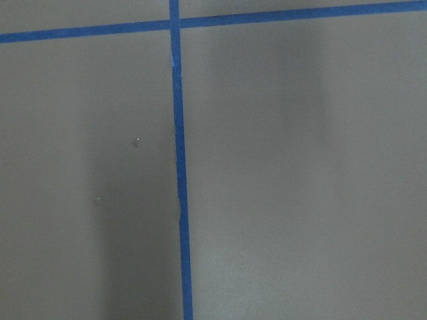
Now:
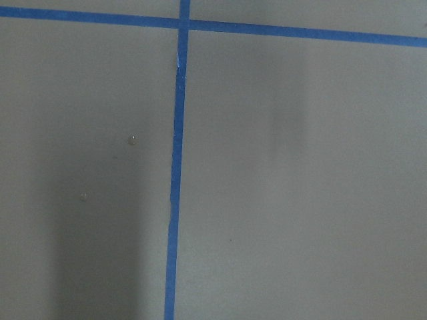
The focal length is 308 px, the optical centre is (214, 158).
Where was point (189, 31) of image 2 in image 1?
[181, 29]
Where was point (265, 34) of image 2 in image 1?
[255, 21]
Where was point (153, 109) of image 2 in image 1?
[154, 109]
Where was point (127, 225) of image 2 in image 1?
[140, 224]
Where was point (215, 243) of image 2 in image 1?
[226, 236]
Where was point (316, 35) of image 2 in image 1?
[309, 15]
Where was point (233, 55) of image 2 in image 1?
[225, 47]
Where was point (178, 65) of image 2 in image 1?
[173, 64]
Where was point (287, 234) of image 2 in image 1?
[300, 222]
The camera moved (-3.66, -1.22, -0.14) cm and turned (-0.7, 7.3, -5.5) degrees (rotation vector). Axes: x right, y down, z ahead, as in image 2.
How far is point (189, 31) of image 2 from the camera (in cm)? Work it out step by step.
Same point in image 1: (181, 29)
Lens distortion: small
With the camera's turn undone = (181, 29) rotated by (0.7, -7.3, 5.5) degrees = (153, 17)
Parallax in x = 153 - 189 = -36 px
Pixels from centre = 153 - 214 = -61 px
Depth = (focal length × move right - pixels from centre × move ahead) / parallax = (308 × (-3.66) - (-61) × (-0.14)) / (-36) = (-1127.28 - 8.54) / (-36) = -1135.82 / (-36) = 31.6 cm
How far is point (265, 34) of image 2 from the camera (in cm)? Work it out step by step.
Same point in image 1: (255, 21)
Lens distortion: small
With the camera's turn undone = (255, 21) rotated by (0.7, -7.3, 5.5) degrees = (229, 21)
Parallax in x = 229 - 265 = -36 px
Pixels from centre = 229 - 214 = 15 px
Depth = (focal length × move right - pixels from centre × move ahead) / parallax = (308 × (-3.66) - 15 × (-0.14)) / (-36) = (-1127.28 - (-2.1)) / (-36) = -1125.18 / (-36) = 31.3 cm
